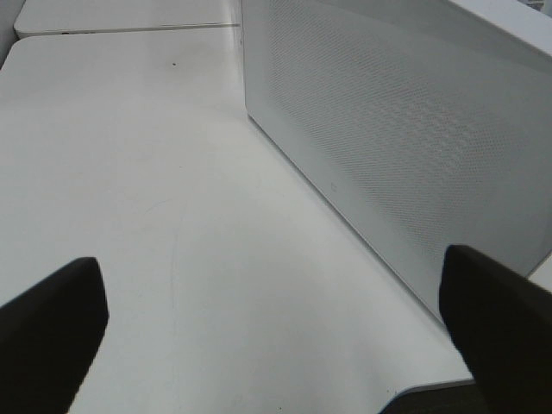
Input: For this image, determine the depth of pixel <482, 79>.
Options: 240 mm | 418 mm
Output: 240 mm
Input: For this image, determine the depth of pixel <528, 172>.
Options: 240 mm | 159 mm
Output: 240 mm
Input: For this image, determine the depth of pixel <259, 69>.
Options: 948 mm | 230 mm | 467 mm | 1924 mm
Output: 467 mm
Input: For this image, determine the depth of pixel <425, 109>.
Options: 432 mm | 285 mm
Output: 285 mm
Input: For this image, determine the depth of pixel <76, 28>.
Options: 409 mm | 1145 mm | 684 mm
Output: 684 mm
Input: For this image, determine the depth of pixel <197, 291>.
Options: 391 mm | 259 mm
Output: 391 mm
